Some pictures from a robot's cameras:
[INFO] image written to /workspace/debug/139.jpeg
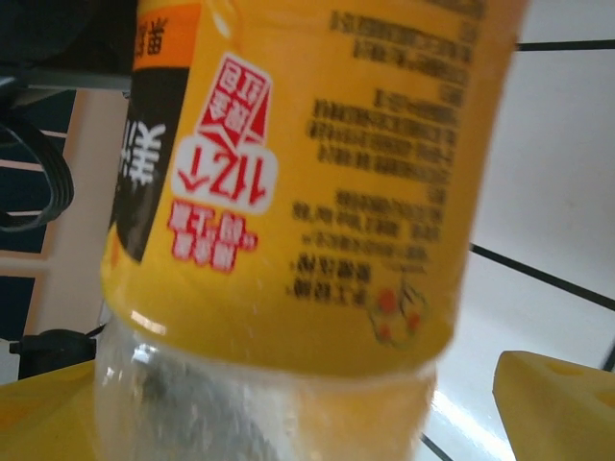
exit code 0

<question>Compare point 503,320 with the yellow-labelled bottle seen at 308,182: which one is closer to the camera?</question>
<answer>the yellow-labelled bottle seen at 308,182</answer>
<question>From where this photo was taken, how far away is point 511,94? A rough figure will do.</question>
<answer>about 19 centimeters</answer>
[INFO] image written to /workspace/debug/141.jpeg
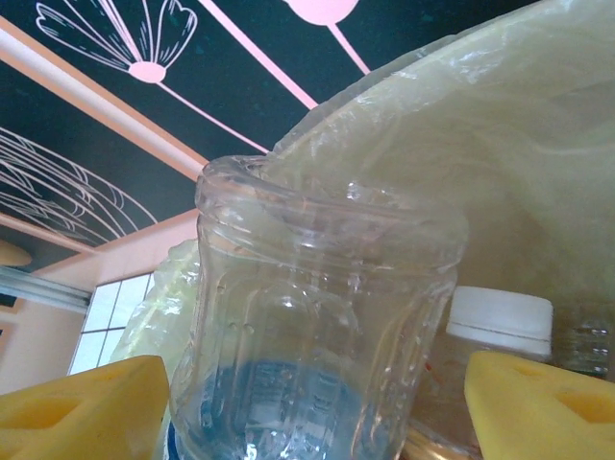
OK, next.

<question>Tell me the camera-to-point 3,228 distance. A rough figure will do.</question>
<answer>about 58 centimeters</answer>
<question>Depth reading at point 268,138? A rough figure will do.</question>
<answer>about 36 centimeters</answer>
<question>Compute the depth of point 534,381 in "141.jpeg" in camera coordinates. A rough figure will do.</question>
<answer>about 7 centimeters</answer>
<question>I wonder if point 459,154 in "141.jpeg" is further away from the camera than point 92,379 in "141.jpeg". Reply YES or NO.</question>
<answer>YES</answer>
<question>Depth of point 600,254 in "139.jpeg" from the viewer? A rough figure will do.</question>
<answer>about 15 centimeters</answer>
